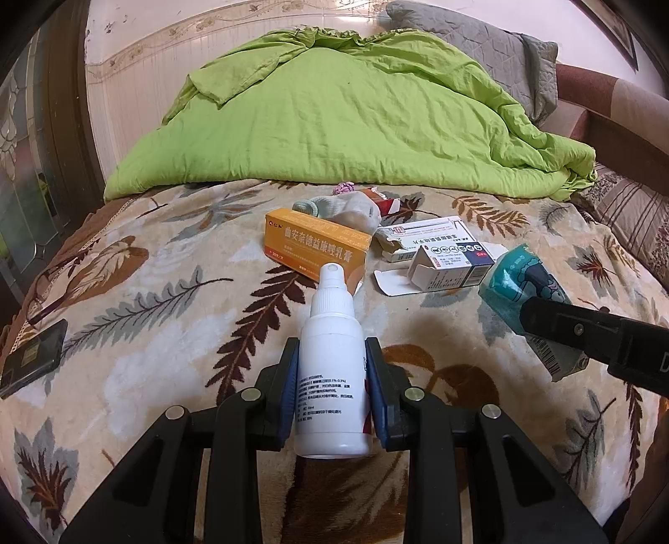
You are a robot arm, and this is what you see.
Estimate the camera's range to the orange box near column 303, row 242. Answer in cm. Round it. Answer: The camera is 23 cm from the orange box near column 303, row 242.
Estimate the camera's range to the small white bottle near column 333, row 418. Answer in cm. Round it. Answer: The camera is 8 cm from the small white bottle near column 333, row 418.
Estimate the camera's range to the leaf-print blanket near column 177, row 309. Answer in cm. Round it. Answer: The camera is 20 cm from the leaf-print blanket near column 177, row 309.
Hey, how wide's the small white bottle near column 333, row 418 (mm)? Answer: Approximately 27 mm.
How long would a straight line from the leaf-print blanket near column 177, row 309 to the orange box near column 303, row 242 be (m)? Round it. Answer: Straight line: 0.13 m.
